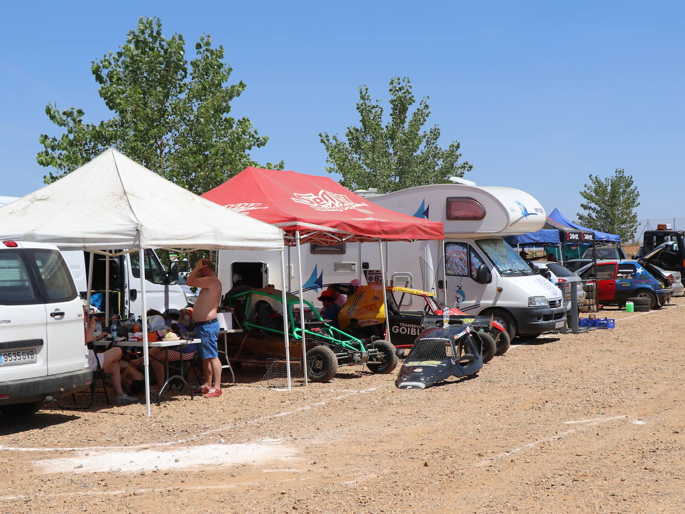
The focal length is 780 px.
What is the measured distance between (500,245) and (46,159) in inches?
471

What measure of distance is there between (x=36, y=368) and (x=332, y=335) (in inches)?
190

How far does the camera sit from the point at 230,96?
22.2 m

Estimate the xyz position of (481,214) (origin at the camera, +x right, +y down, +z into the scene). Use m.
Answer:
(2.65, -0.82, 14.82)

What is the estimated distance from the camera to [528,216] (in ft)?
50.0

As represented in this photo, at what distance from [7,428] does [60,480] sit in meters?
2.55

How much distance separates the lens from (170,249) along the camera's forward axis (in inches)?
394

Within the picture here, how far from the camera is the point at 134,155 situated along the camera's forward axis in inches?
792

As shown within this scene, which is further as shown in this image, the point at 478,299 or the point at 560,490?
the point at 478,299

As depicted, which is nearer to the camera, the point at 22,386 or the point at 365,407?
the point at 22,386

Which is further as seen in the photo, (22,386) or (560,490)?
(22,386)

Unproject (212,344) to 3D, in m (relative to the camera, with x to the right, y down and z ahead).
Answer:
(-1.65, 1.11, 9.89)

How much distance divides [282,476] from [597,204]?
44370 millimetres

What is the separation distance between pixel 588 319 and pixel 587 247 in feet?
45.5

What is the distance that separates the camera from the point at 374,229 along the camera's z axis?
11.8 metres

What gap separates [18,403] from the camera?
8279 mm

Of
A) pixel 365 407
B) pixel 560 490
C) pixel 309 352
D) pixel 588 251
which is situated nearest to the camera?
pixel 560 490

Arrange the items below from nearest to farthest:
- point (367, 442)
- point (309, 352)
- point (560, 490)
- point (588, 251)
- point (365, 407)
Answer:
point (560, 490) → point (367, 442) → point (365, 407) → point (309, 352) → point (588, 251)

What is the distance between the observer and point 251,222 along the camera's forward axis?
10109 millimetres

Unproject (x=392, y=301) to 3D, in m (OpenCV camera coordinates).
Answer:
(0.88, 0.77, 13.49)

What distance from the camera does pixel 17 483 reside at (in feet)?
19.2

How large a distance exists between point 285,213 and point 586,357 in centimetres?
564

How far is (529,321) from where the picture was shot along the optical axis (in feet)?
48.0
